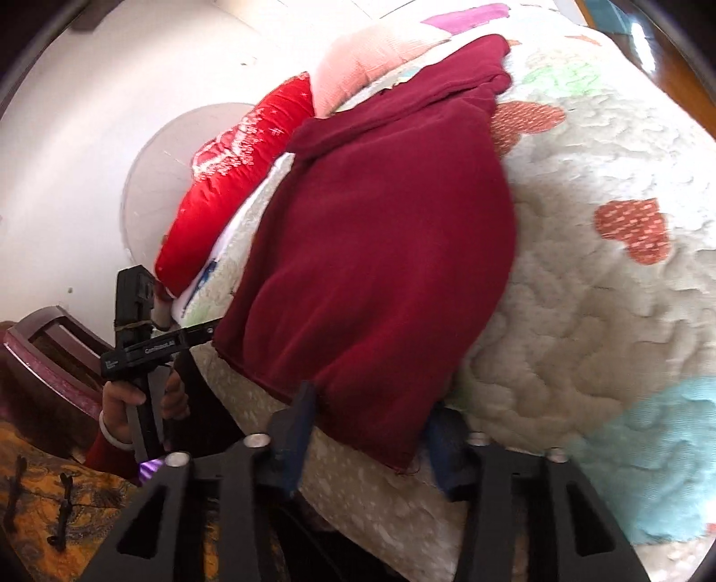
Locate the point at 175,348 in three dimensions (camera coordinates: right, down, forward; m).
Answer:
(-0.161, 0.027, 0.202)

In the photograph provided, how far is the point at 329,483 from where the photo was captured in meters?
0.118

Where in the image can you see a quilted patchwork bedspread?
(595, 323)

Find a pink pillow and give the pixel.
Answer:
(363, 58)

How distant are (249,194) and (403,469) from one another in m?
0.824

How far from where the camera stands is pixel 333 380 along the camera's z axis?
12.4cm

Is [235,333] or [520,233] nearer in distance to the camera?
[520,233]

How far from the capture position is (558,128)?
0.110 meters

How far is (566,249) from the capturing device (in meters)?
0.089

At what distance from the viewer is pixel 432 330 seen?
10.5 centimetres

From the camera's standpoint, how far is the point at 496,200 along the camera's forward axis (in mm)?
113

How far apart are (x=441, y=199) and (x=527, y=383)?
0.098m

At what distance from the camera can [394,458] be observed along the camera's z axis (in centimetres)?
9.9

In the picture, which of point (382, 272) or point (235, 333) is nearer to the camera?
point (382, 272)

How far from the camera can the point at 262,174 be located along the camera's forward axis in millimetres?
707

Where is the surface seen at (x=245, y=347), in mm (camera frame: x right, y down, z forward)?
(-95, 25, 216)

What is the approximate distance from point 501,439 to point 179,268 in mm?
861

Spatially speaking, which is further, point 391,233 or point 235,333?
point 235,333

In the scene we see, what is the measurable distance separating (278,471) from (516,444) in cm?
7.6

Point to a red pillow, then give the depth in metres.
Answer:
(233, 179), 0.650 metres
